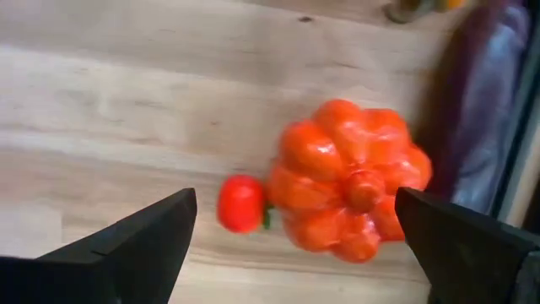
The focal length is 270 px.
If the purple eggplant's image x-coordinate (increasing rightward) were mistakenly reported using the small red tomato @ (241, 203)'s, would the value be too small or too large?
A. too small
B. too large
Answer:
A
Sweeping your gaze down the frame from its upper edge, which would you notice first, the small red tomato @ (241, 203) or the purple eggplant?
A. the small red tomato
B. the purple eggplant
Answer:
B
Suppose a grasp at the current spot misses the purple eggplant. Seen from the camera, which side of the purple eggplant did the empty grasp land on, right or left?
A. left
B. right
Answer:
A
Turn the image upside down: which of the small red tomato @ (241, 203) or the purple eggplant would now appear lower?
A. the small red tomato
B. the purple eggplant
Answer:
B
